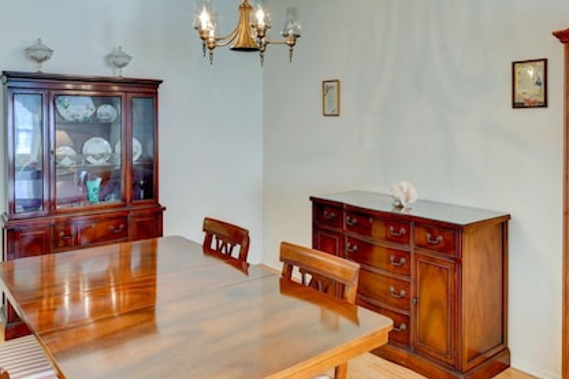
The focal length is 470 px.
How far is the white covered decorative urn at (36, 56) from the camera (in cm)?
340.8
